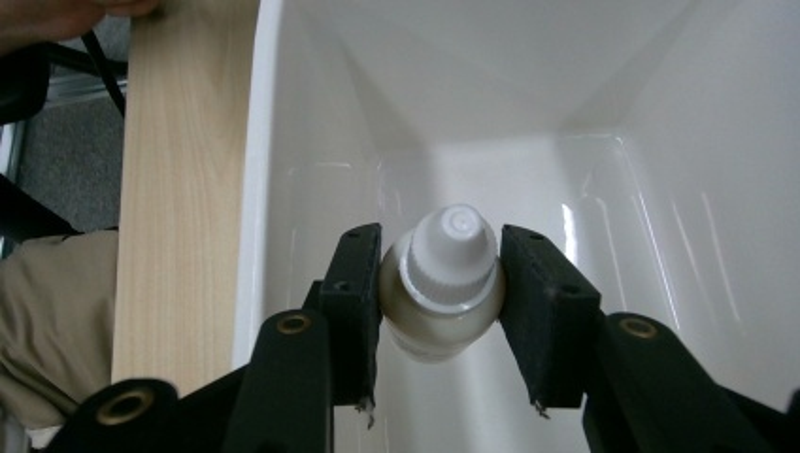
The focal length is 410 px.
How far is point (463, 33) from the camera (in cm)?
16.2
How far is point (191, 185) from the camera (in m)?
0.263
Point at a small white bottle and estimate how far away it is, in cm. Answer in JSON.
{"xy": [440, 284], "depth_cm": 8.2}
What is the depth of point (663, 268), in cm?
21.0
